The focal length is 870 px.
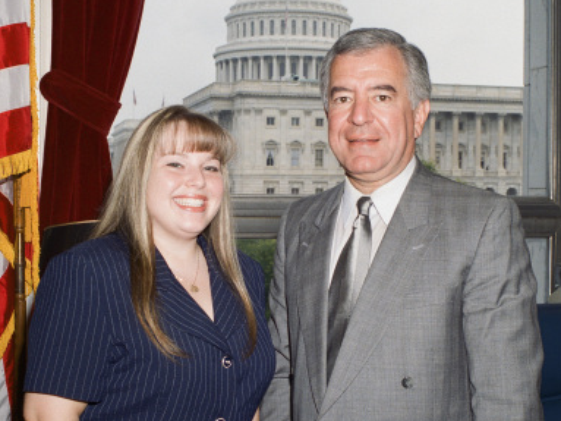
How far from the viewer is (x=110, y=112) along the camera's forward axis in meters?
2.87

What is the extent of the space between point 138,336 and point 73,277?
0.15m

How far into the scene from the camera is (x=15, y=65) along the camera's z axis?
8.50ft

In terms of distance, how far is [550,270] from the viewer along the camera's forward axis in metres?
3.49

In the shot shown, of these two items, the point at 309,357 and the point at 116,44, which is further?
the point at 116,44

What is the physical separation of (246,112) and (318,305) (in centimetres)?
166

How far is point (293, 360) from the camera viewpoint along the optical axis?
6.26ft

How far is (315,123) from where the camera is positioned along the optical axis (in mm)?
3433

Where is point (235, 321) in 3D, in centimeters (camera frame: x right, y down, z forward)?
(-9, 22, 170)

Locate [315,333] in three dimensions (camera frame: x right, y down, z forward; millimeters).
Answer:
(74, 257, 1815)

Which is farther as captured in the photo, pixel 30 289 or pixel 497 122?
pixel 497 122

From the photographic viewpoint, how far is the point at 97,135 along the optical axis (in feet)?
9.37

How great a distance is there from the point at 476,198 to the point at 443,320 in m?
0.27

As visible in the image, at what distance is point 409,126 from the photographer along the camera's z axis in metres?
1.85

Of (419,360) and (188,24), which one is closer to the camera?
(419,360)

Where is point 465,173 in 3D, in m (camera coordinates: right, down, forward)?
(0.75, -0.15, 3.53)

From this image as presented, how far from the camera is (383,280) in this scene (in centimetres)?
175

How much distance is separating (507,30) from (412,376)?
2.22m

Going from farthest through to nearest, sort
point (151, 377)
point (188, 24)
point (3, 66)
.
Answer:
1. point (188, 24)
2. point (3, 66)
3. point (151, 377)

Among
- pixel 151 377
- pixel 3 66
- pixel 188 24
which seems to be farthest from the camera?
pixel 188 24

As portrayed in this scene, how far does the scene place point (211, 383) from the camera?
1.59 meters

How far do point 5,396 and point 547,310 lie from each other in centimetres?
163

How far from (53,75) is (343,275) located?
55.7 inches
